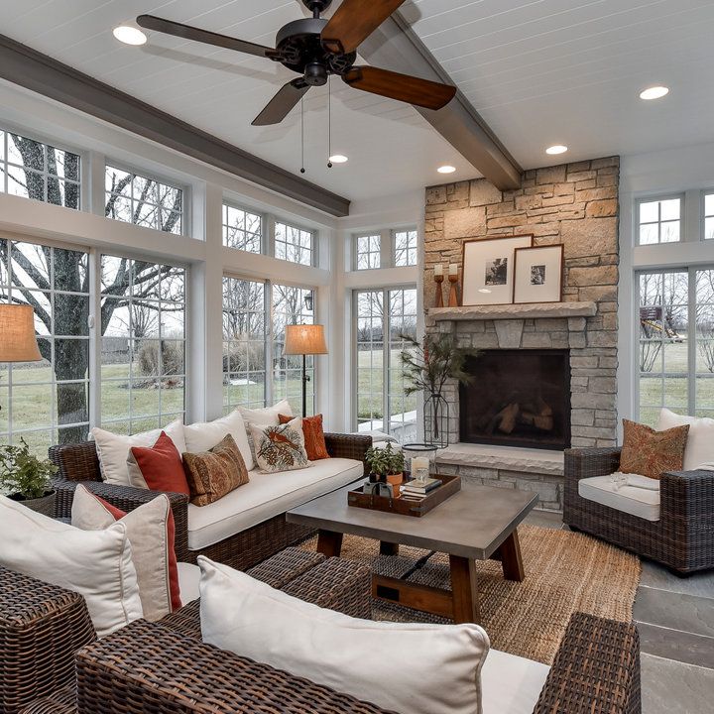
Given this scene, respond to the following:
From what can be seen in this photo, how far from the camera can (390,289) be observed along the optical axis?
5930 mm

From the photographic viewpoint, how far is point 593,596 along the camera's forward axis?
2865mm

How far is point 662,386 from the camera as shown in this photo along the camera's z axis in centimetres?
464

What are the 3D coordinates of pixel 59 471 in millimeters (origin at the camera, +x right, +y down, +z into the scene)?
(-1592, 614, 2920)

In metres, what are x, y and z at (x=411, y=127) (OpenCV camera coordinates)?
(0.39, -1.64, 3.88)

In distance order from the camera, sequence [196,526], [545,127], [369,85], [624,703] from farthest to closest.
[545,127] → [196,526] → [369,85] → [624,703]

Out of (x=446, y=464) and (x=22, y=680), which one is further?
(x=446, y=464)

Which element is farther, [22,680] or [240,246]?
[240,246]

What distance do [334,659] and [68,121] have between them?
11.6ft

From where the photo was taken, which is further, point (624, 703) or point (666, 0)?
point (666, 0)

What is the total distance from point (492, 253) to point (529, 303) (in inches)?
23.9

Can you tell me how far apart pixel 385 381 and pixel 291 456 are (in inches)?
87.9

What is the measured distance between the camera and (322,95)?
132 inches

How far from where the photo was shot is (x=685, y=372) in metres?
4.56

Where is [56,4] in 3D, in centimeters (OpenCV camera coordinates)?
(-136, -160, 247)

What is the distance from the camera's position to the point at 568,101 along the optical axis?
3.52 metres

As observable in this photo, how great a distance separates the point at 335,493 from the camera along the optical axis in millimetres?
3191

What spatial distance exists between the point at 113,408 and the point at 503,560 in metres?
2.78

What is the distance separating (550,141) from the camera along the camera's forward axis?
4.22 metres

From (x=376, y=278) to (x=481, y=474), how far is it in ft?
7.63

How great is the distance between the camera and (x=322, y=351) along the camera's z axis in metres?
4.56

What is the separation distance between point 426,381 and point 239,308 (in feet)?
6.23

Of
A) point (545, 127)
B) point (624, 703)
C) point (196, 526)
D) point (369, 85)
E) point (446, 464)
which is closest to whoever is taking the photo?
point (624, 703)
